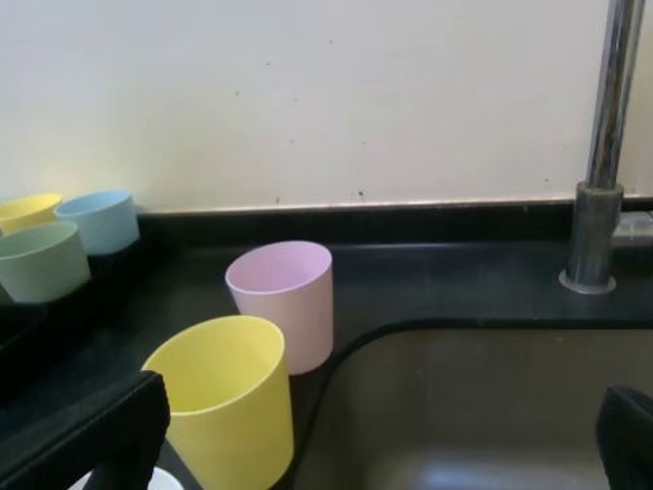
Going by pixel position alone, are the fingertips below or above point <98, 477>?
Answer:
Above.
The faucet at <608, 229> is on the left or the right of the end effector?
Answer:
Right.
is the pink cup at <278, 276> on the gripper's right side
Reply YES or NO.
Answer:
NO.
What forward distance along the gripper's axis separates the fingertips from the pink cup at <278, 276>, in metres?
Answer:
Approx. 0.221 metres.
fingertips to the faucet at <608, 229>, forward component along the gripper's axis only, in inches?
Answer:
Approx. 10.4 inches.
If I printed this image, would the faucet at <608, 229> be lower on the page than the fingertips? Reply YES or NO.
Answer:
NO.
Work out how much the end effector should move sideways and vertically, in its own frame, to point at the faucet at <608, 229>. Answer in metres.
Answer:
Right 0.180 metres and down 0.087 metres.
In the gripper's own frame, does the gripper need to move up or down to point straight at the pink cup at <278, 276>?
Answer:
Down.
